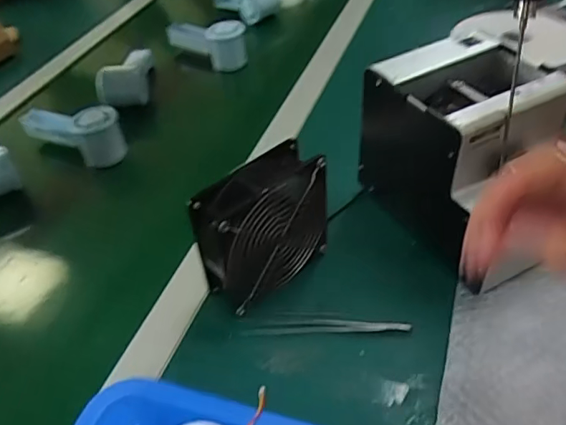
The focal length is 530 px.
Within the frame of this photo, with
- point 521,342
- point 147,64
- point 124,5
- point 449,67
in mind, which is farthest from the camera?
point 124,5

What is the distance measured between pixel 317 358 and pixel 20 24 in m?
1.11

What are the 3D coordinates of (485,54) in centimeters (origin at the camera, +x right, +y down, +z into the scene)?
(18.6, -14.5, 49.6)

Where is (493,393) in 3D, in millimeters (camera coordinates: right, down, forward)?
(158, 136, 398)

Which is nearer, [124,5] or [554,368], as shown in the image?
[554,368]

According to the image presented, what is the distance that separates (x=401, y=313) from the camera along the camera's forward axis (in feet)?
1.50

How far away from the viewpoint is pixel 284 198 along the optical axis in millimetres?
431

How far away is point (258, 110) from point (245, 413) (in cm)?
65.3

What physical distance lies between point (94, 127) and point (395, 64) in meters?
0.37

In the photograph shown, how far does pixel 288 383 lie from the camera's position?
0.42m

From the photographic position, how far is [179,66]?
34.59 inches

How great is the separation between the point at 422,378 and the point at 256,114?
625 millimetres

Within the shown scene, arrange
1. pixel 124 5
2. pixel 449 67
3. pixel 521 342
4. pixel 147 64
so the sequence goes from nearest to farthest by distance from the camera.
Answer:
pixel 521 342 → pixel 449 67 → pixel 147 64 → pixel 124 5

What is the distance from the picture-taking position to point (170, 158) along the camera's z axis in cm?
97.7

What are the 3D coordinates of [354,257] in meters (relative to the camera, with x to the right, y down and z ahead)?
(0.069, 0.044, 0.510)

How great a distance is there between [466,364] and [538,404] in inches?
2.17

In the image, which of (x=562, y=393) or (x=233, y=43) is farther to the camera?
(x=233, y=43)

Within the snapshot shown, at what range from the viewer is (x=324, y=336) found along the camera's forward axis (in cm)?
44.2

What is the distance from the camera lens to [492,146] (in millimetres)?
432

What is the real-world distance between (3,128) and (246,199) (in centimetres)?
46.8

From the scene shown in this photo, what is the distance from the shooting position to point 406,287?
487 mm

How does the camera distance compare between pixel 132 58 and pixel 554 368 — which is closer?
pixel 554 368

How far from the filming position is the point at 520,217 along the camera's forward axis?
0.938 ft
